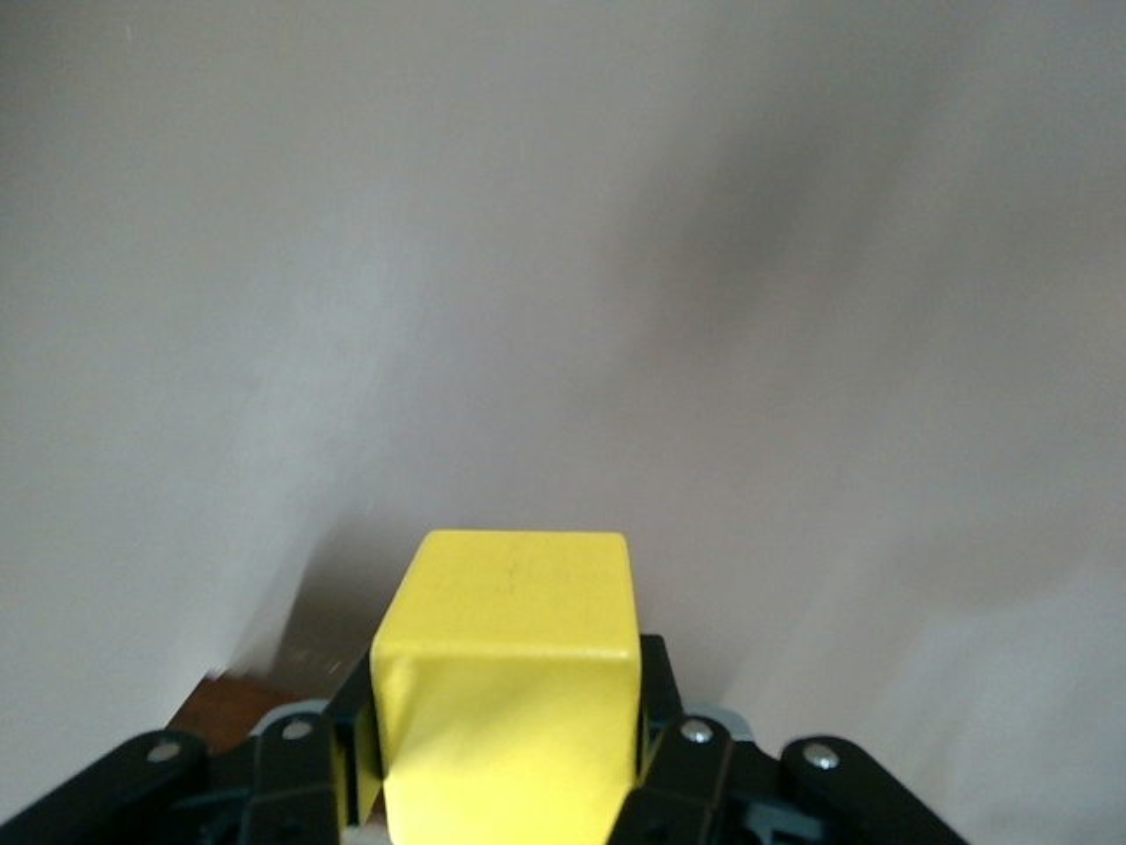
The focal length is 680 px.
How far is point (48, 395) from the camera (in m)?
0.483
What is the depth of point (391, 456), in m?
0.510
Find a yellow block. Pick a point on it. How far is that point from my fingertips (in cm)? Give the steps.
Where the fingertips would meet: at (522, 673), depth ≈ 16.4 cm
Yellow block: at (505, 652), depth ≈ 12.1 cm
Forward = object depth - fingertip depth = 12.1 - 16.4 = -4.3 cm
Right of the fingertips ≈ 0.0 cm
Down from the fingertips ≈ -1.9 cm
Straight-line distance = sqrt(forward^2 + right^2 + down^2) = sqrt((-4.3)^2 + 0.0^2 + (-1.9)^2) = 4.7 cm
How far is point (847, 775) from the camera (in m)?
0.102
